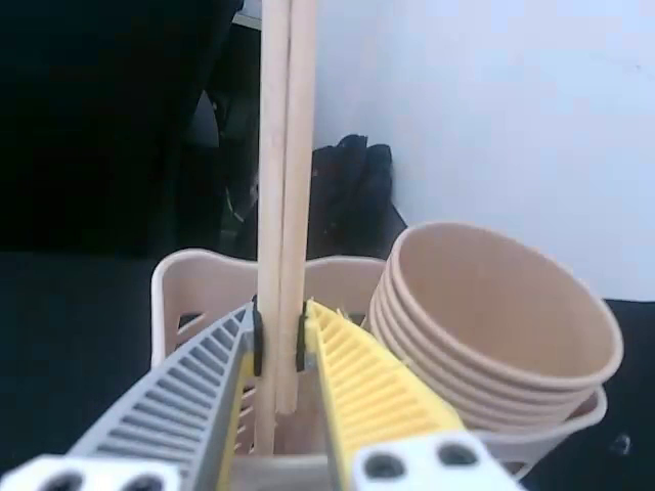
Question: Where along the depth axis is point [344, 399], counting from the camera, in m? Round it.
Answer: 0.09m

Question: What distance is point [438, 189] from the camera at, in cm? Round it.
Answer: 99cm

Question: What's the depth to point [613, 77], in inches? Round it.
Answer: 26in

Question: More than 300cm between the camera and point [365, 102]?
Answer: No

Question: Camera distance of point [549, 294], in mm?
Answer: 175mm

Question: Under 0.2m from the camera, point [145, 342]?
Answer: No

